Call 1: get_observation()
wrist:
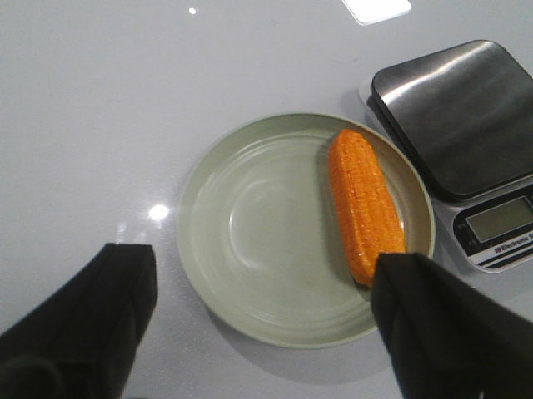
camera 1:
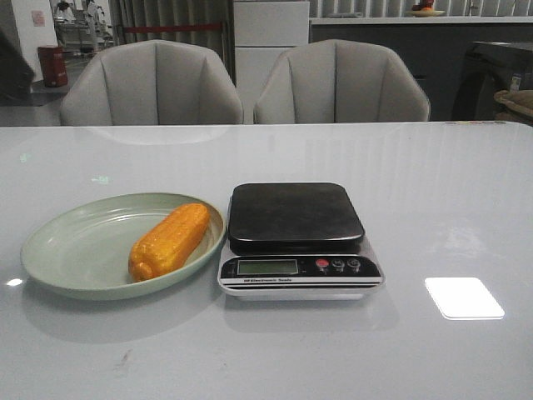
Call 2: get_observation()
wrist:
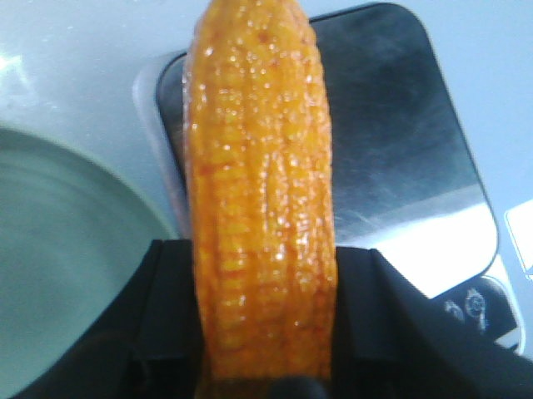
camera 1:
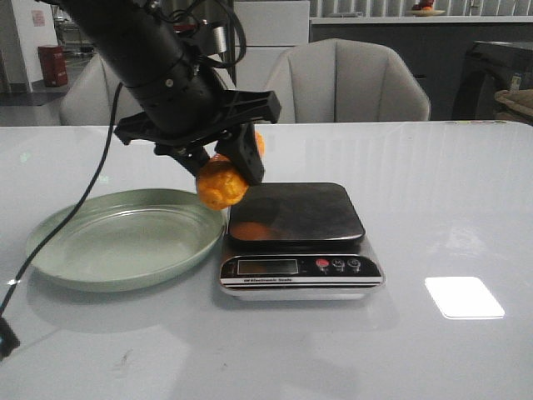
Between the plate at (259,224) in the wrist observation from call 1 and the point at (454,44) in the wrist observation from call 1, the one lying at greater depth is the point at (454,44) in the wrist observation from call 1.
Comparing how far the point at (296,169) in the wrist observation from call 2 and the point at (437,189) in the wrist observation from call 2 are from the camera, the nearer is the point at (296,169) in the wrist observation from call 2.
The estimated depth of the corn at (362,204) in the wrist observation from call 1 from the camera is 304 mm.
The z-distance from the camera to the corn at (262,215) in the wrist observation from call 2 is 88 mm.
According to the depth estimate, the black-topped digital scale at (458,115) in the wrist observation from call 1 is 350 mm from the camera.
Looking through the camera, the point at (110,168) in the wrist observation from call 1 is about 380 mm away.
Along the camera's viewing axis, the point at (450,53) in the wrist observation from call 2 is 254 mm out.
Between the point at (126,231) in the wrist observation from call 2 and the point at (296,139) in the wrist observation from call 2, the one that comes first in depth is the point at (296,139) in the wrist observation from call 2.
